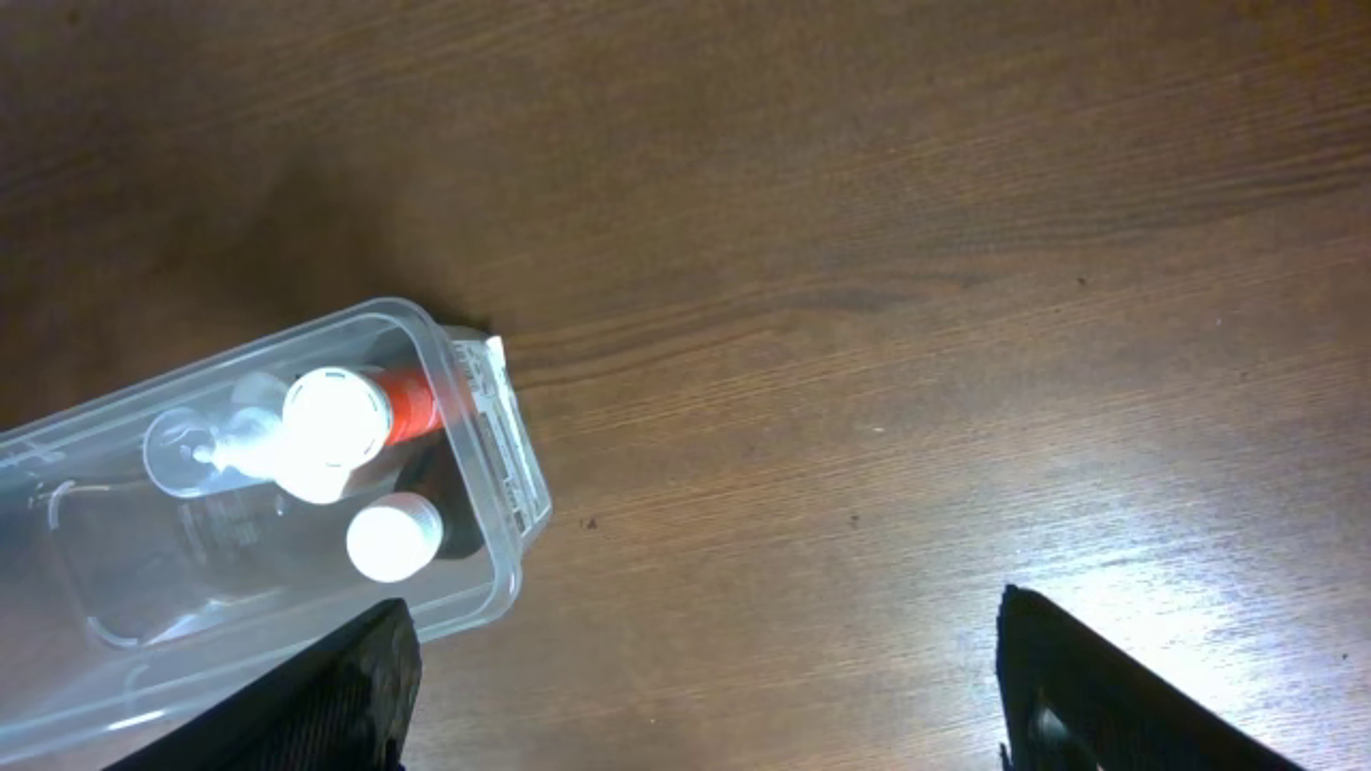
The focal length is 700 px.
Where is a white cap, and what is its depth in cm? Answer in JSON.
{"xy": [397, 525], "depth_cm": 25.5}
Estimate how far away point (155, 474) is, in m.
0.23
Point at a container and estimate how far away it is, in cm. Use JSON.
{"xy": [168, 590], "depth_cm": 39.4}
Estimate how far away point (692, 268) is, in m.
0.35
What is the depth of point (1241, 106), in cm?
31.8
